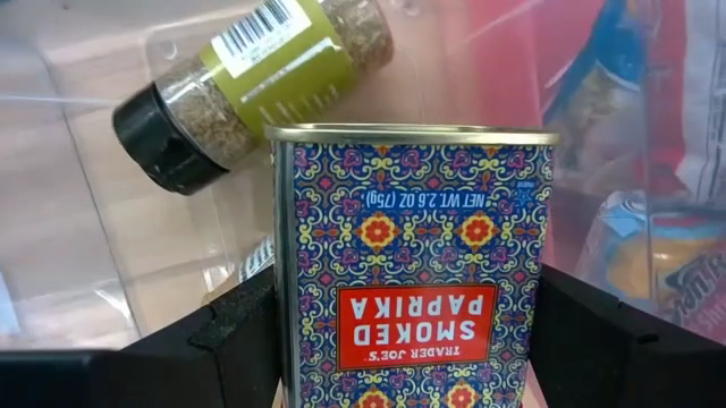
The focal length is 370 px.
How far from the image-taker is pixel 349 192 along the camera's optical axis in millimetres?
72

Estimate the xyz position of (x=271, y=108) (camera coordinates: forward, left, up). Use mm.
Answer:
(136, 35, 37)

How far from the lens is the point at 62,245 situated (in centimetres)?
18.0

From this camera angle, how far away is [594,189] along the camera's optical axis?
18.8 cm

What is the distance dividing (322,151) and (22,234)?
19.6cm

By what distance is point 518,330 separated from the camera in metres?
0.084

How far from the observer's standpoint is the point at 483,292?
3.13 inches

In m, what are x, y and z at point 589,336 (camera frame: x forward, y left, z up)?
(0.069, -0.042, -0.024)

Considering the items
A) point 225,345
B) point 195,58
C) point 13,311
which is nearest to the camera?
point 225,345

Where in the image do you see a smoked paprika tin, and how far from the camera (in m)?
(414, 272), 0.076 m

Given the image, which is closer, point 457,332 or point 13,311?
point 457,332

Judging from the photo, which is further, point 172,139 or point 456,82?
point 456,82

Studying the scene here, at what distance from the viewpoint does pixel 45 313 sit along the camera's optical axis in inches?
7.34

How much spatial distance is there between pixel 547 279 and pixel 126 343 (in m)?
0.207

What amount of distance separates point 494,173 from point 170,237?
16.6 cm

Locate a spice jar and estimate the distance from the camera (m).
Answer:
(244, 84), 0.130 m

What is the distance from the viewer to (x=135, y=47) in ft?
0.544

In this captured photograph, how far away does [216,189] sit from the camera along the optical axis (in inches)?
7.05

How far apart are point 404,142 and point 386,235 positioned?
1.9cm
